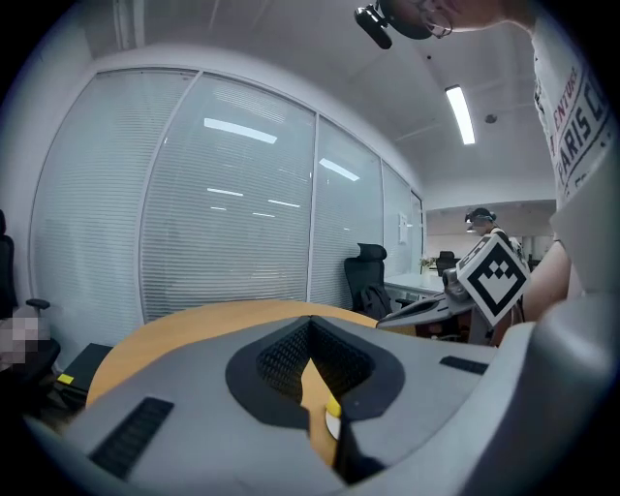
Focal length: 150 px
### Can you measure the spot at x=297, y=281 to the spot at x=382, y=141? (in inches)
~89.9 inches

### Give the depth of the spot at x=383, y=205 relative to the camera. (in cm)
~167.2 centimeters

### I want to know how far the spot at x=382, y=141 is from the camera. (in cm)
~177.9 centimeters

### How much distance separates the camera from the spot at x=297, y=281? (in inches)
~40.5 inches

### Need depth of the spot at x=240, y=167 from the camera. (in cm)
~80.1 centimeters

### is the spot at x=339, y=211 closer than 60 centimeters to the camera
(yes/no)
no

